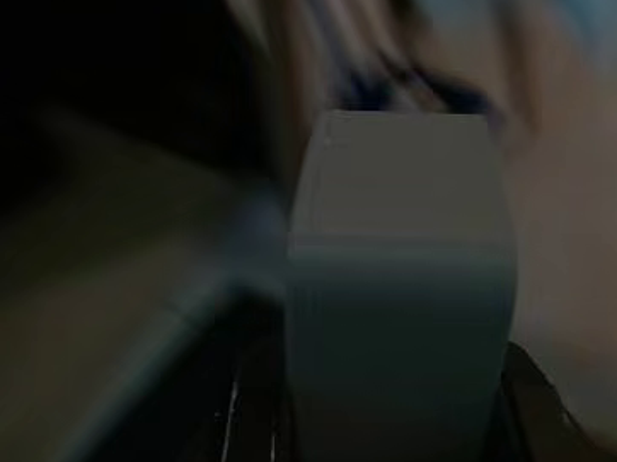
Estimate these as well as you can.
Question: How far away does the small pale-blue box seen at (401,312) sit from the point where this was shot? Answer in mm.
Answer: approx. 71 millimetres

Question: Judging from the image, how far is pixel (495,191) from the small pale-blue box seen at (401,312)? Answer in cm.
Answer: approx. 2.3 centimetres

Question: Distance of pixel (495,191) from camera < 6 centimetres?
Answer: nope

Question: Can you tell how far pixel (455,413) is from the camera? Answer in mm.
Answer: approx. 77 millimetres

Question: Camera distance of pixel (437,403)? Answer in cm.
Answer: approx. 7.6 centimetres

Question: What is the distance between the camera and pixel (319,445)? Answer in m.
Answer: approx. 0.082 metres

